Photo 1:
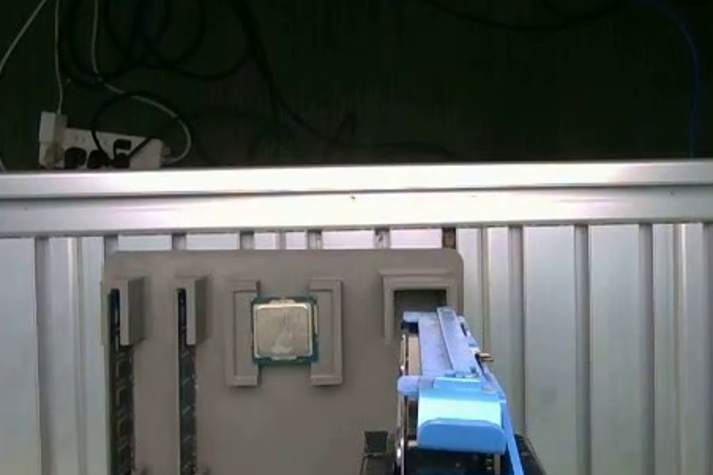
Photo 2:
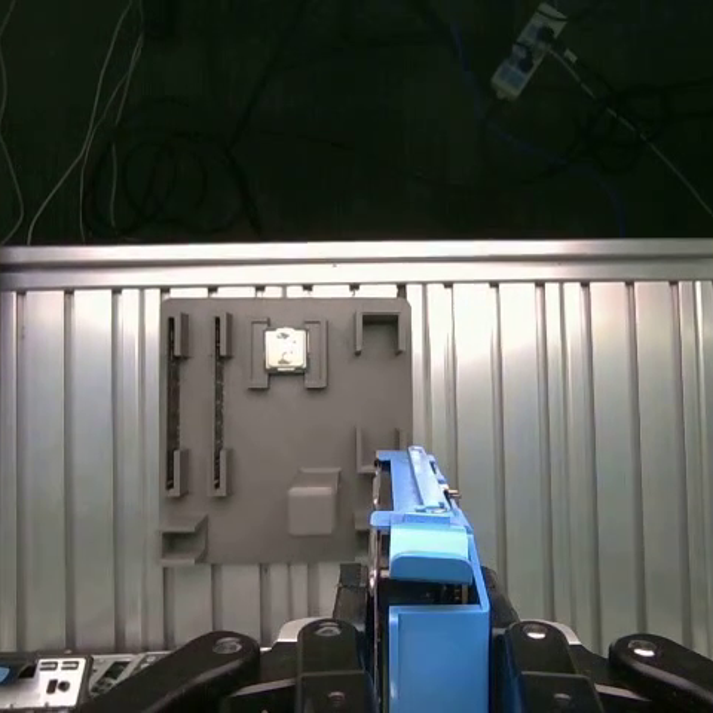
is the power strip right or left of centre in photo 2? Right
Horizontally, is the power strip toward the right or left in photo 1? Left
